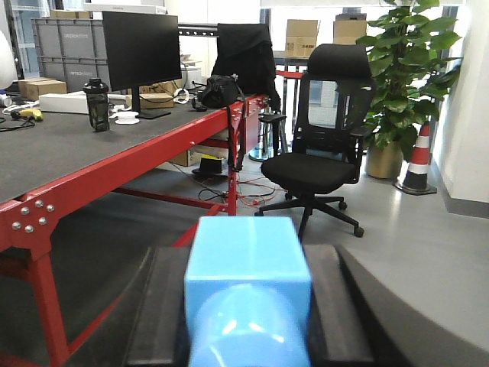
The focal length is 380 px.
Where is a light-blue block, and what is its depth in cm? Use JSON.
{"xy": [248, 277], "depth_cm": 8.6}
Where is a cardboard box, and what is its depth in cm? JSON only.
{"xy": [36, 88], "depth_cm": 190.8}
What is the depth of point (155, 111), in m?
1.865
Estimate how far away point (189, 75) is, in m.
2.383
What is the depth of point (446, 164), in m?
2.614
